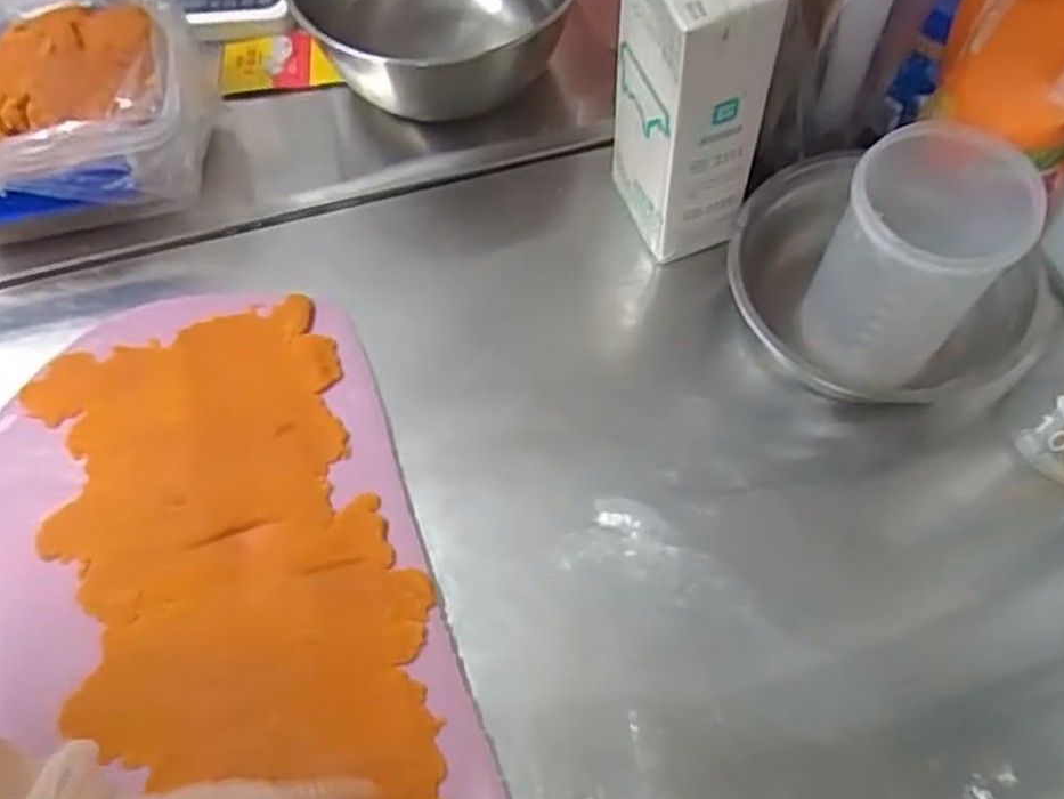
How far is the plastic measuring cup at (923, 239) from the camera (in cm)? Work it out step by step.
Edge pixels: (1011, 144), (812, 362)
Real span ≈ 18.0 cm
Span in the image = √((1011 - 812)² + (362 - 144)²) = 295 px
Focal length ≈ 840 px
Distance = focal length × real span / span in the image = 840 × 18.0 / 295 = 51.3 cm
